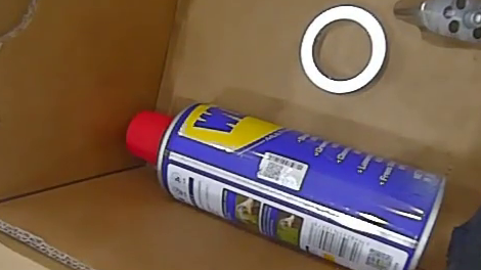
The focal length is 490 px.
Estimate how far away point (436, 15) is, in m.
0.26
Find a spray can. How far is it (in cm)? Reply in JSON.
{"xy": [359, 210], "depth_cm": 25.1}
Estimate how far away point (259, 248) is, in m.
0.28
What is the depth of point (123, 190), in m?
0.32
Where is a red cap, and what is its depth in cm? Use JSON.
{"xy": [145, 131], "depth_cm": 31.5}
